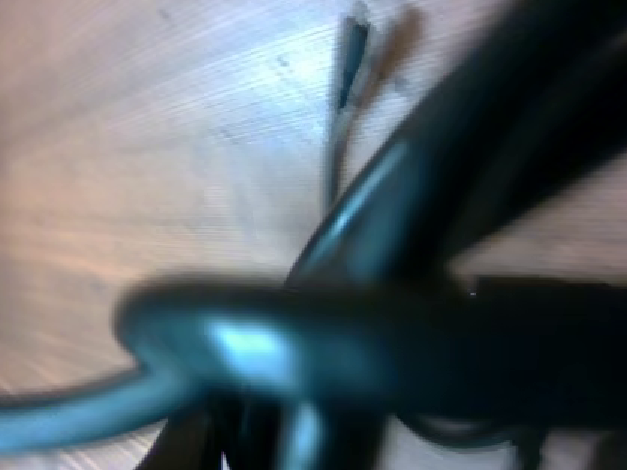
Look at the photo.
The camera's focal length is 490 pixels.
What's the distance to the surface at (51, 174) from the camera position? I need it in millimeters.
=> about 416 mm
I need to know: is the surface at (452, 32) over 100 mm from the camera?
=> yes
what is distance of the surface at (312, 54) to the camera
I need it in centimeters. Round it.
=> about 24 cm
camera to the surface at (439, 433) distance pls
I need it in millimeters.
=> about 231 mm
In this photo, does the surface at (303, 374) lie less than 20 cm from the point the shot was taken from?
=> yes
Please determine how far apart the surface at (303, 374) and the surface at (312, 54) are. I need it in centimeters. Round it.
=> about 18 cm
